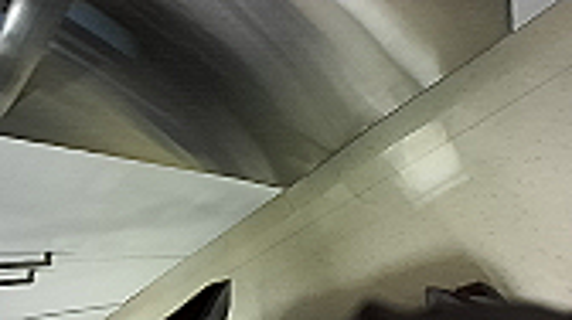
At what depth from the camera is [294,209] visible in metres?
0.975

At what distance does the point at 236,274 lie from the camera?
1074 millimetres

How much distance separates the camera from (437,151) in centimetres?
75.9

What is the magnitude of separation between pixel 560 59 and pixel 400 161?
389mm

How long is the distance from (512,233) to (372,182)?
32.2cm

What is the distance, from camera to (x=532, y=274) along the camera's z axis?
61.3cm

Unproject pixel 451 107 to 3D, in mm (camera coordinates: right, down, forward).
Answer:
(409, -130, 759)

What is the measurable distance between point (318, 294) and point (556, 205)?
59.2cm

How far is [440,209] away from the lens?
733mm

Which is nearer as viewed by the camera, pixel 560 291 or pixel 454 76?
pixel 560 291

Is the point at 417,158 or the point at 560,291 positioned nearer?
the point at 560,291

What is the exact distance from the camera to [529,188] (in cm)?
64.5

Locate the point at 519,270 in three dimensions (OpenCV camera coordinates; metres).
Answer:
(0.478, 0.228, 0.627)

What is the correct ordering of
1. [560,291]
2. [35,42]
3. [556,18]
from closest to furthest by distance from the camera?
[35,42], [560,291], [556,18]

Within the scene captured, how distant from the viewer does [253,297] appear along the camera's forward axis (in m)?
1.003

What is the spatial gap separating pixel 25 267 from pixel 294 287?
2.320 ft

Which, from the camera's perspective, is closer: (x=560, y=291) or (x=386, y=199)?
(x=560, y=291)

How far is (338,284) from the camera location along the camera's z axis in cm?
84.0

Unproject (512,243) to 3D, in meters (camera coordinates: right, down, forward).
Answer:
(0.476, 0.176, 0.644)

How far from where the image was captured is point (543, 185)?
634 millimetres

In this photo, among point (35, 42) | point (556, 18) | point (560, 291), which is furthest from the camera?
point (556, 18)

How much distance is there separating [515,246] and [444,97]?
37.4 cm

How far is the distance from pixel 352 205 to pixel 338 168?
11.8 centimetres
